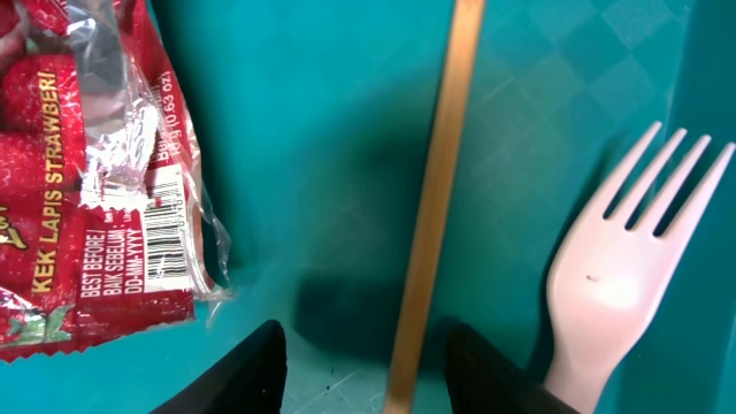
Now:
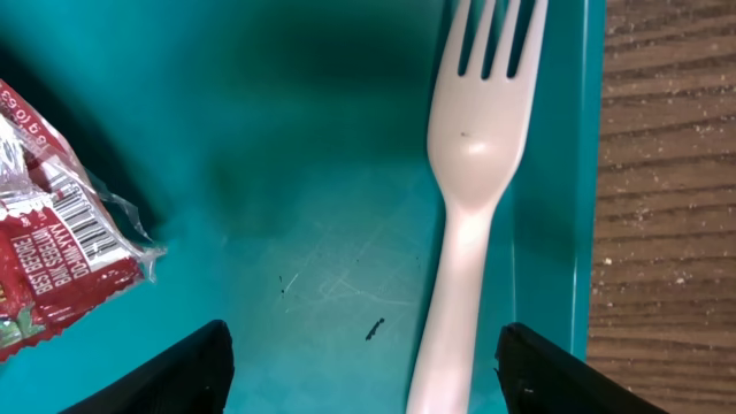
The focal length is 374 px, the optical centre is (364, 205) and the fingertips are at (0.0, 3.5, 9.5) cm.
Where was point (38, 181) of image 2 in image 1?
[147, 182]
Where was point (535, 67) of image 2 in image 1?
[687, 233]
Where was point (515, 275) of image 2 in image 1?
out of view
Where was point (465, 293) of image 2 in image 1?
out of view
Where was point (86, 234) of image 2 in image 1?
[160, 250]
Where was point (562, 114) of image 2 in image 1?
[714, 291]
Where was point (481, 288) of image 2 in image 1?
out of view
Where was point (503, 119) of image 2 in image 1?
[638, 276]
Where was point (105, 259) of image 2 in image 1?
[163, 283]
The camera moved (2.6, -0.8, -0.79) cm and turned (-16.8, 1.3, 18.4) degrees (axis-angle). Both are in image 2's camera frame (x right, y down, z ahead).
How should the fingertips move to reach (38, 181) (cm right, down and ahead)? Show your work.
Match in image 1: (147, 182)
Lens distortion: small
Without the rotation = (147, 182) rotated by (16.8, -1.3, -18.4) degrees = (114, 145)
Shift in x = 114 - 38 = 76 px
Pixels from centre = 114 - 364 = -250 px
Depth = (focal length × move right - pixels from centre × move ahead) / shift = (374 × 2.6 - (-250) × (-0.79)) / 76 = (972.4 - 197.5) / 76 = 774.9 / 76 = 10.2 cm
Right of the camera = (x - centre x) × depth / focal length = (38 - 364) × 10.2 / 374 = -8.9 cm
Down from the camera = (y - centre y) × depth / focal length = (181 - 205) × 10.2 / 374 = -0.7 cm
Offset = (right, down, depth) - fingertips = (-8.9, -0.7, 10.2) - (0.0, 3.5, 9.5) = (-8.9, -4.2, 0.7) cm
Between the fingers? no
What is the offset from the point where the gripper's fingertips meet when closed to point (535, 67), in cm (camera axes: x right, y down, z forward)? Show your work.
Match in image 1: (687, 233)
Lens distortion: small
Without the rotation = (687, 233) rotated by (16.8, -1.3, -18.4) degrees = (666, 16)
Shift in x = 666 - 535 = 131 px
Pixels from centre = 666 - 364 = 302 px
Depth = (focal length × move right - pixels from centre × move ahead) / shift = (374 × 2.6 - 302 × (-0.79)) / 131 = (972.4 - (-238.58)) / 131 = 1210.98 / 131 = 9.2 cm
Right of the camera = (x - centre x) × depth / focal length = (535 - 364) × 9.2 / 374 = 4.2 cm
Down from the camera = (y - centre y) × depth / focal length = (67 - 205) × 9.2 / 374 = -3.4 cm
Offset = (right, down, depth) - fingertips = (4.2, -3.4, 9.2) - (0.0, 3.5, 9.5) = (4.2, -6.9, -0.3) cm
Between the fingers? no
